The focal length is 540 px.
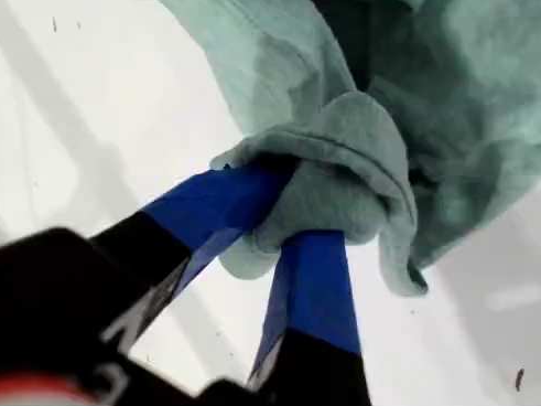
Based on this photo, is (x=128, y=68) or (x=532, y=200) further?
(x=128, y=68)

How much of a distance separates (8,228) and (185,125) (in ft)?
0.72

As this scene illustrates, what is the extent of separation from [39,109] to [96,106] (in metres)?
0.05

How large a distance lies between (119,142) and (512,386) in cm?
23.7

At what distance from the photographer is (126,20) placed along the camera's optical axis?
0.902 ft

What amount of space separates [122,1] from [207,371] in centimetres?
22.3

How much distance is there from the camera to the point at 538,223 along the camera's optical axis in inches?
7.78

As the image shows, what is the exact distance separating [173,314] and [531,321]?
0.21 metres

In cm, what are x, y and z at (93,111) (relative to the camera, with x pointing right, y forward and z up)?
(-10.1, 31.6, 5.2)

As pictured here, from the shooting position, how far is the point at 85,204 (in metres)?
0.35

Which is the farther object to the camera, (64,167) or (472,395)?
(64,167)

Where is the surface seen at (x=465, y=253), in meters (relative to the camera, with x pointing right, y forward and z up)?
(0.080, 0.219, -0.021)

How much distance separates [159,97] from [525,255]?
0.619ft

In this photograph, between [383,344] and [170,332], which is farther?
[170,332]

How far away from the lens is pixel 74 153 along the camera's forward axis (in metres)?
0.34

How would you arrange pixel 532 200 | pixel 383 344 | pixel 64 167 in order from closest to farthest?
pixel 532 200
pixel 383 344
pixel 64 167

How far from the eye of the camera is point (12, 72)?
34.4 centimetres

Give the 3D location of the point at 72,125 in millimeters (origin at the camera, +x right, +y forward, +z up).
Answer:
(-118, 331, 46)

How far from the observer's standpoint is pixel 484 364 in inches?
9.21

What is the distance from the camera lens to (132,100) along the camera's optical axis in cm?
29.4

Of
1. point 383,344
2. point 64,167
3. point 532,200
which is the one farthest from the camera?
point 64,167

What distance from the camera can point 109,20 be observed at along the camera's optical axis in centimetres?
28.1

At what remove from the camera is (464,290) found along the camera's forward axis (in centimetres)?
22.6
